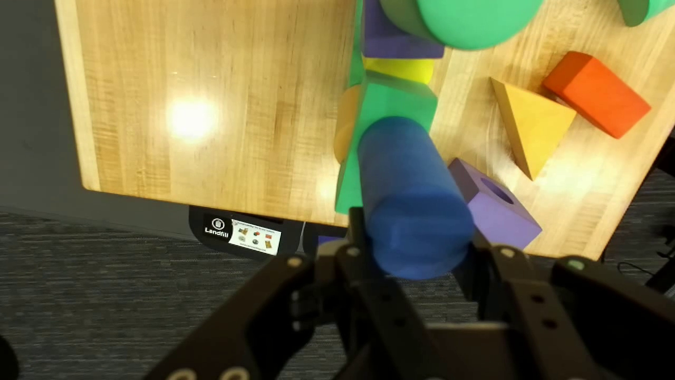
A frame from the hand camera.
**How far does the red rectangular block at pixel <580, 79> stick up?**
4.1 centimeters.

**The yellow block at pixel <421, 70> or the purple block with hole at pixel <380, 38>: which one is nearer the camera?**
The purple block with hole.

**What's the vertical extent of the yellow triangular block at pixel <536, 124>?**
4.1 centimeters.

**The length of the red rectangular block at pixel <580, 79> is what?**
8.5 centimeters.

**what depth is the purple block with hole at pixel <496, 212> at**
34.3 centimeters.

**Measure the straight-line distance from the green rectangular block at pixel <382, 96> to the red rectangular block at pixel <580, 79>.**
23.4 centimeters.

